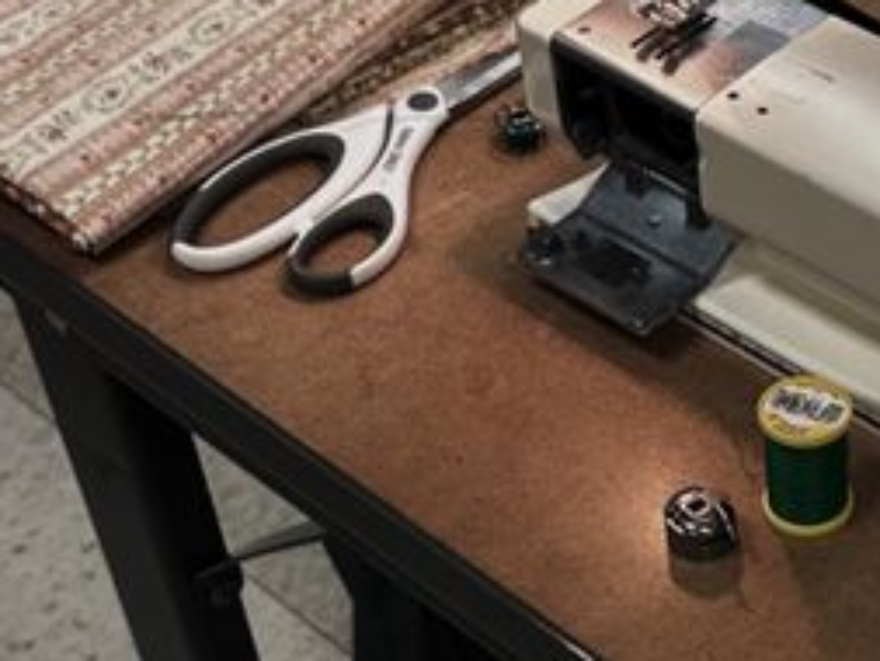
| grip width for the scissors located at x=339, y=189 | 0.07 m |
